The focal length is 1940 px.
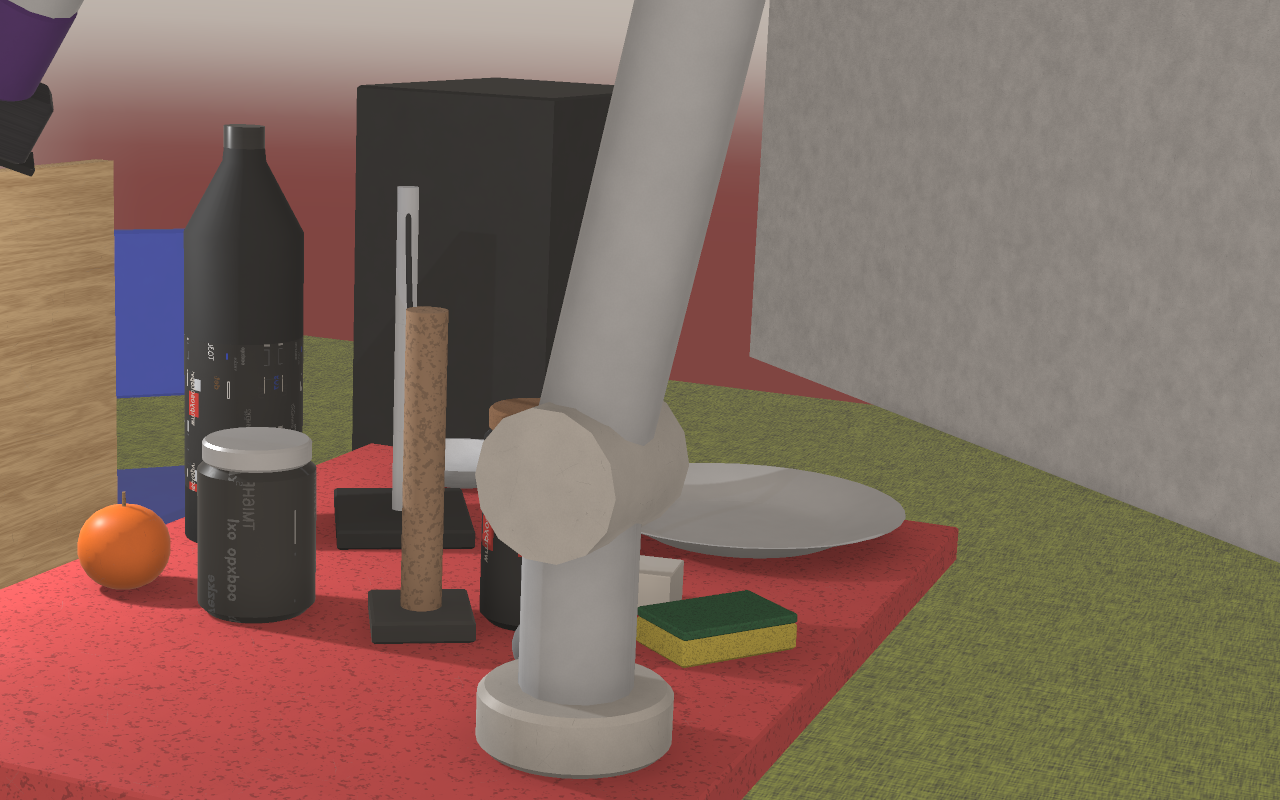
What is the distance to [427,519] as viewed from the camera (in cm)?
126.3

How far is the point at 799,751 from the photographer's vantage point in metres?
3.295

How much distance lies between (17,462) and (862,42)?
464.9 cm

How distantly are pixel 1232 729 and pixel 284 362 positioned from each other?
2524mm

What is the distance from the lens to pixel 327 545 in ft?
4.808

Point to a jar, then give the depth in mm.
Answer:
(256,524), 1263 mm

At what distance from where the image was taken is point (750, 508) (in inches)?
63.37

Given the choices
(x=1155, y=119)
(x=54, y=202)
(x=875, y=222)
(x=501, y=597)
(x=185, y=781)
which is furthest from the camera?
(x=875, y=222)

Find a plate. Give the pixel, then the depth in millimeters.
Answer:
(771, 512), 1600 millimeters

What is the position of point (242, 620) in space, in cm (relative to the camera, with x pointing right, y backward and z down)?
(-26.3, -127.9, 14.6)

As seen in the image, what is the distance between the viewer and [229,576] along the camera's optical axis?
1.271 metres

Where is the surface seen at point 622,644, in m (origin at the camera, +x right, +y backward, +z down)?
(-0.010, -1.072, 0.135)

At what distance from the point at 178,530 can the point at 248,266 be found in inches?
8.88

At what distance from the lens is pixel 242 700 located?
1146 mm

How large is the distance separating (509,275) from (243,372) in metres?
1.502

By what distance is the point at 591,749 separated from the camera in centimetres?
104.8

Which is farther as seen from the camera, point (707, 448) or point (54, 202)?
point (707, 448)

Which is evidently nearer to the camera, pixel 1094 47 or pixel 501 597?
pixel 501 597

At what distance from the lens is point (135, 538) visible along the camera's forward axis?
4.314ft
